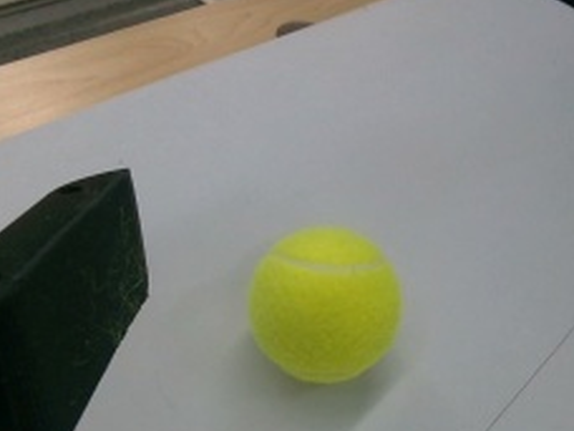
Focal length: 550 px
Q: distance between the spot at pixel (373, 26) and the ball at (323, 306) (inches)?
~13.0 inches.
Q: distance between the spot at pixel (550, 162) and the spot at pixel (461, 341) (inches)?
~6.8 inches.
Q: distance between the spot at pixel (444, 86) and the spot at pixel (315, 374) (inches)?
~11.1 inches.
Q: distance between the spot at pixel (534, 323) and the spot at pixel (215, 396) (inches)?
~6.6 inches.
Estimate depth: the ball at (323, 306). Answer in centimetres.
~20.7 centimetres.
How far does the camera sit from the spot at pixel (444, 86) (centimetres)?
~41.6 centimetres.
